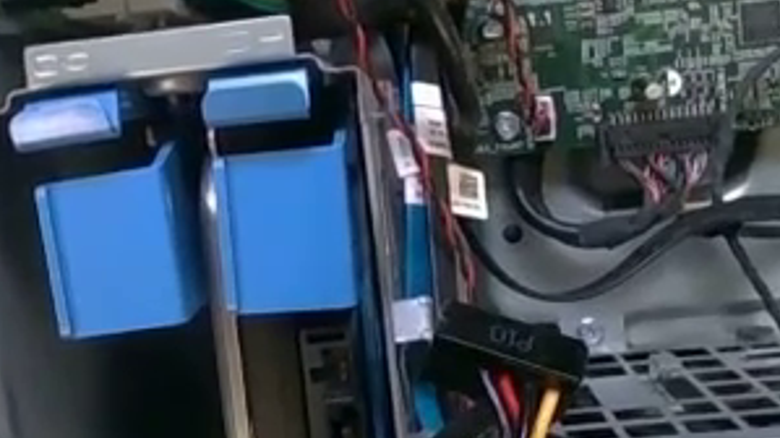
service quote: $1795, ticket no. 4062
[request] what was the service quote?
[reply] The service quote was $1795.
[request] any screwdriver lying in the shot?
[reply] No, none visible
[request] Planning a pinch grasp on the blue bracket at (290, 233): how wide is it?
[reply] Approx. 0.8 inches
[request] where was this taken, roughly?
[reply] Inside an open computer case
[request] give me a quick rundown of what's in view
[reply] It's the inside of a piece of electronics, with two blue plastic parts in a metal frame on the left and a green circuit board at the upper right. Black cables and a twisted red and black wire run through the middle. A black connector with red and yellow wires sits near the bottom, next to a metal grille.
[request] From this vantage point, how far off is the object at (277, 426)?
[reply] Approx. 6.9 inches
